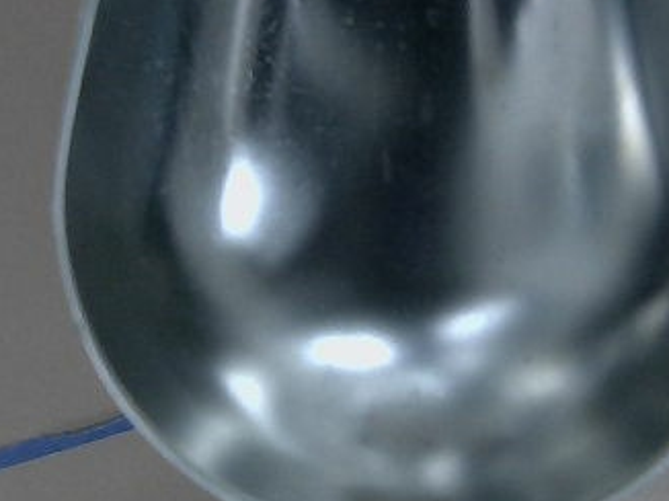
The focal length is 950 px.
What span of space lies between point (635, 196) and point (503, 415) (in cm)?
4.5

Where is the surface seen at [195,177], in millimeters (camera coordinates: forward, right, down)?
(165, -24, -13)

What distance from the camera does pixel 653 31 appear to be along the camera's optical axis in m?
0.17

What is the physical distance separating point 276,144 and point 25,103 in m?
0.22

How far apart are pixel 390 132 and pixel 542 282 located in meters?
0.04

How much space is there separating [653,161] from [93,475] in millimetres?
317

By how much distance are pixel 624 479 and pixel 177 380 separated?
7.3 centimetres

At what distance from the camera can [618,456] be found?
151 mm

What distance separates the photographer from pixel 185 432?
15.3 centimetres

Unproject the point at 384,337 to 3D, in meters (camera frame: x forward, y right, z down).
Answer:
(0.159, 0.008, 0.015)

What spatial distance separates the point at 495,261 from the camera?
0.16 m

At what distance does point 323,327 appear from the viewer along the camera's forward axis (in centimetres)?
16.0

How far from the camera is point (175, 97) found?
0.544 feet

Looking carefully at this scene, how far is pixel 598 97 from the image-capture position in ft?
0.54

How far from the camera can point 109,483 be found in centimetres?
41.7

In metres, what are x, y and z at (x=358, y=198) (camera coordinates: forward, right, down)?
(0.162, 0.004, -0.009)

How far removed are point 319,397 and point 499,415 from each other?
0.097ft

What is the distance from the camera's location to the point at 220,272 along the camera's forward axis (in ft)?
0.53
